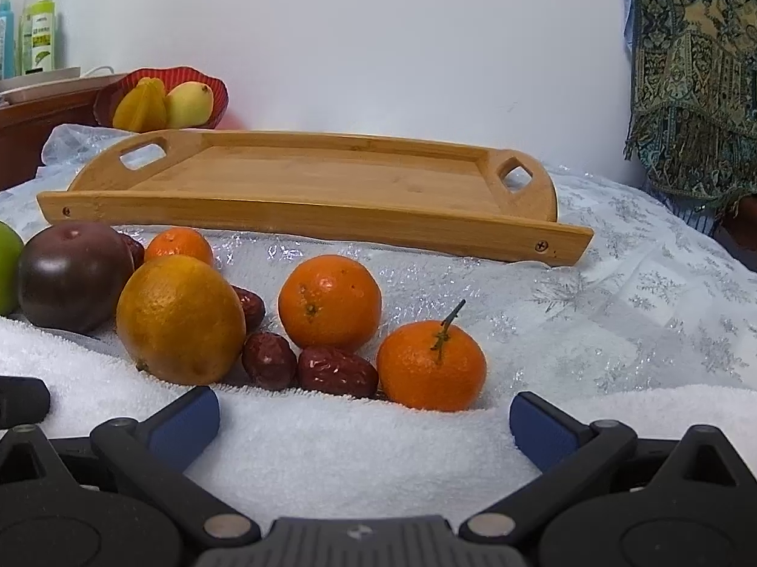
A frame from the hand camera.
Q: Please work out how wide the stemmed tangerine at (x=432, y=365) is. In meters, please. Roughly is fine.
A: approx. 0.04 meters
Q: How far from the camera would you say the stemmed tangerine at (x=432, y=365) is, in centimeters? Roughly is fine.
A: approx. 15 centimeters
